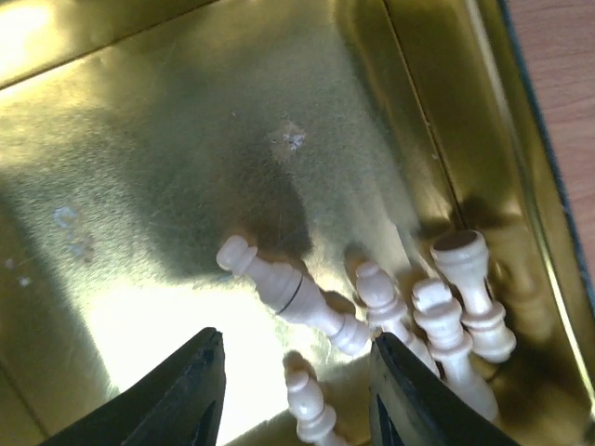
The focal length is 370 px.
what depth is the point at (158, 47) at 11.6 cm
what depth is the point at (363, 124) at 12.6 cm
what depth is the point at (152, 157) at 11.9 cm
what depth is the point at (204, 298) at 12.7 cm
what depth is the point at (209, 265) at 12.6 cm
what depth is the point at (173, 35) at 11.6 cm
